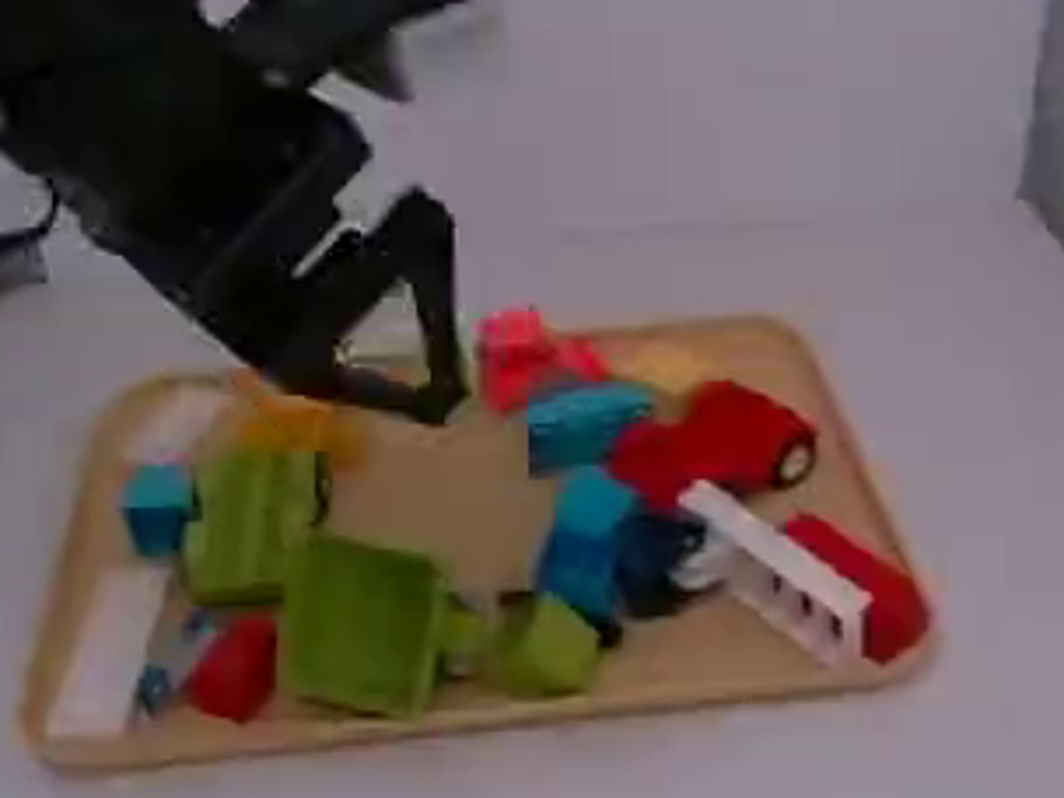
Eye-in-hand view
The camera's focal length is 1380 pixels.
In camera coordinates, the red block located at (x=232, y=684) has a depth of 54.9cm.
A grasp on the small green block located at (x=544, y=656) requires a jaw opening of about 4.2cm.
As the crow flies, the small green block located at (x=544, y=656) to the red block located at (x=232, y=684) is 12.5cm.
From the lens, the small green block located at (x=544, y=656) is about 54.3cm away.
